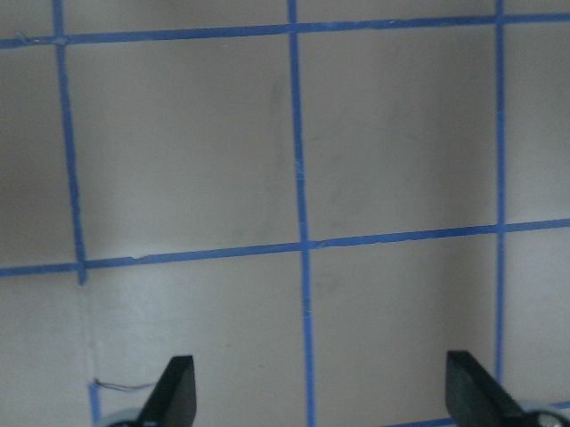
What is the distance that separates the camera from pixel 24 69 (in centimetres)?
41.4

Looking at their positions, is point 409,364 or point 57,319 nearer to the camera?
point 57,319

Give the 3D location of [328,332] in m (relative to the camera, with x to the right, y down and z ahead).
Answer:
(0.049, 0.138, 0.486)

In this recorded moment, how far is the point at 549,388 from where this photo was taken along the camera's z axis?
0.53m

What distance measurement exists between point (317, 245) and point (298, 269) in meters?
0.04

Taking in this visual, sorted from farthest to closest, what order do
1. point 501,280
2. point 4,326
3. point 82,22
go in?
point 501,280 > point 4,326 > point 82,22

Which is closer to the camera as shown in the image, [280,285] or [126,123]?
[126,123]

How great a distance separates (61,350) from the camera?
454mm

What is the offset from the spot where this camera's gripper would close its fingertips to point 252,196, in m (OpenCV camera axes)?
(-0.049, -0.079, 0.296)

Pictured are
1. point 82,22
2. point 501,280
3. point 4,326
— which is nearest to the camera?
point 82,22

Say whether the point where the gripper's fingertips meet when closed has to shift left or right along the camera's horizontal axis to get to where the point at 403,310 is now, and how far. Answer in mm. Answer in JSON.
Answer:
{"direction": "right", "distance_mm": 128}

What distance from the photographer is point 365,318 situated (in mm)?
488

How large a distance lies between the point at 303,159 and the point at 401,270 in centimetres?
17.4

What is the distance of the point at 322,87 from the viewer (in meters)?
0.45

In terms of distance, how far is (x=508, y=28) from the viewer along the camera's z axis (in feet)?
1.51

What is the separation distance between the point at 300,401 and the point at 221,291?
16.6 centimetres

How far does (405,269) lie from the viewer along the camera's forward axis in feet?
1.59

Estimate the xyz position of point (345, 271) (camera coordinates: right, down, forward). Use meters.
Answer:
(0.068, 0.066, 0.479)

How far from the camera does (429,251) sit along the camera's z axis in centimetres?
48.6

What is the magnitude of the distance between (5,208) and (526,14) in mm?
603

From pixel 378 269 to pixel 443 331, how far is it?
4.56 inches

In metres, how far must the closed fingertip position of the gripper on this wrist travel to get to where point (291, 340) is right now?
0.33

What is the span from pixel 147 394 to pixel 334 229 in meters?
0.28

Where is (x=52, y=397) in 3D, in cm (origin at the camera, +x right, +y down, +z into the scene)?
(-26.1, 20.4, 46.0)

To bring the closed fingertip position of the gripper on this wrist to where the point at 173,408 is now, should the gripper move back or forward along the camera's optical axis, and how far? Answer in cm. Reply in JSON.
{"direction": "back", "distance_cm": 4.1}

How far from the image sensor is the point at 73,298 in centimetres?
44.9
